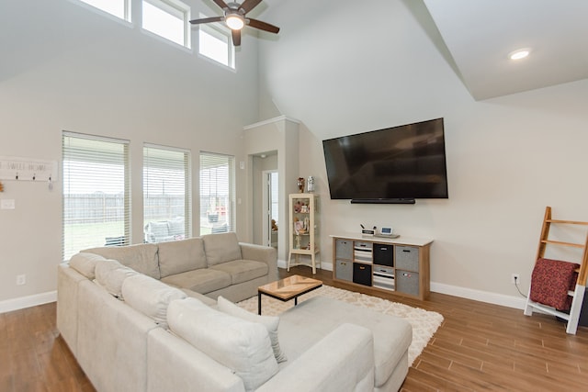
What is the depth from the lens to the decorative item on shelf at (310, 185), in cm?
519.1
